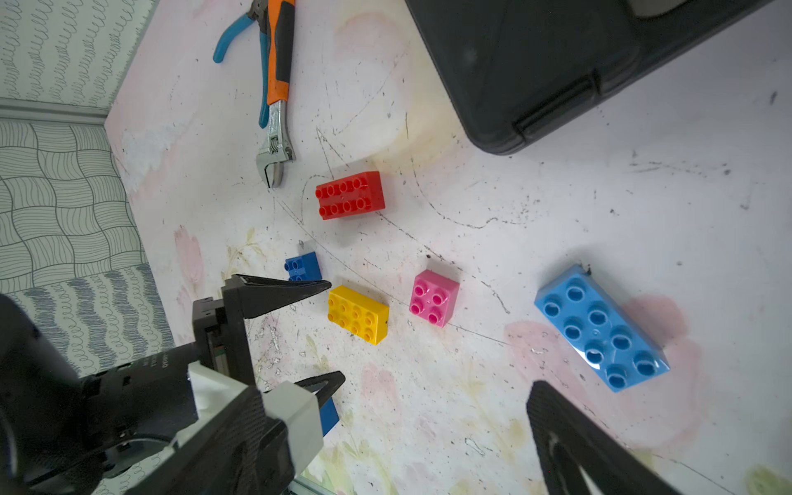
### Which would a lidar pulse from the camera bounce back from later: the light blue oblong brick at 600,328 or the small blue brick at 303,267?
the small blue brick

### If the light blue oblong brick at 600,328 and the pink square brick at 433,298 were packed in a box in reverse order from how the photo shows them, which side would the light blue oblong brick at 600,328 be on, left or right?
left

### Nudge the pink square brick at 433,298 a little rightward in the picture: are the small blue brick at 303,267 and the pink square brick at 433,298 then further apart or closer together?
further apart

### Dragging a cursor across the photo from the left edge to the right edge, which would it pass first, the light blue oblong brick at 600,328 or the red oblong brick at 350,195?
the red oblong brick

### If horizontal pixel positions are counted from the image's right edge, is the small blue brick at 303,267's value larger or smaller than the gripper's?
larger

